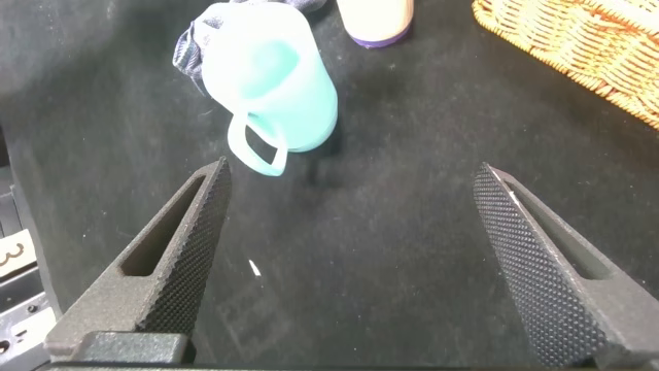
Relative to the camera, the spot at x=584, y=117 sits at a depth of 22.8 cm.
Of the spot at x=275, y=138 and the spot at x=160, y=32, the one sitting further away is the spot at x=160, y=32.
From the spot at x=160, y=32 to the spot at x=275, y=138 it is 26.2 cm.
The distance between the lens and the spot at x=148, y=246 is 8.7 cm.
The z-distance from the camera to the spot at x=288, y=338 is 24.8 cm.
The spot at x=441, y=134 lies at roughly 25.7 cm from the camera.
